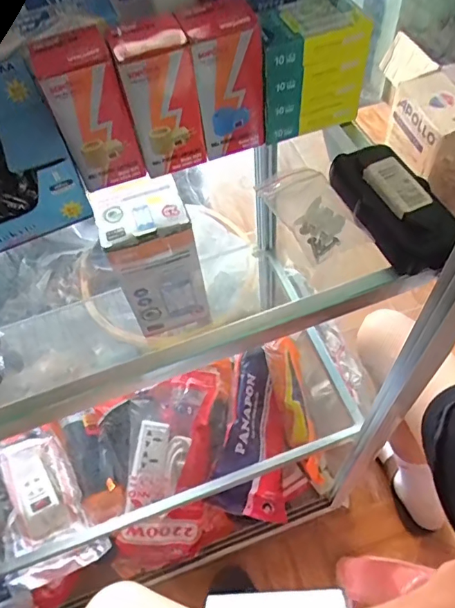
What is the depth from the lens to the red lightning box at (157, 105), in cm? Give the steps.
Edge pixels: (141, 21), (185, 169)
Real size across the view ~ 11.3 cm
Size in pixels = sqrt((185 - 141)**2 + (169 - 21)**2) = 154 px
Focal length ~ 470 px
Depth = focal length * real size / size in pixels = 470 * 11.3 / 154 = 34.5 cm
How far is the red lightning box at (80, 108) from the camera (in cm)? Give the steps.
Edge pixels: (61, 34), (112, 186)
Real size across the view ~ 11.5 cm
Size in pixels = sqrt((112 - 61)**2 + (186 - 34)**2) = 160 px
Depth = focal length * real size / size in pixels = 470 * 11.5 / 160 = 33.8 cm
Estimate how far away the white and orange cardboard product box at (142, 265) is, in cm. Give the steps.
Edge pixels: (132, 180), (169, 334)
Real size across the view ~ 21.8 cm
Size in pixels = sqrt((169 - 132)**2 + (334 - 180)**2) = 158 px
Depth = focal length * real size / size in pixels = 470 * 21.8 / 158 = 64.8 cm
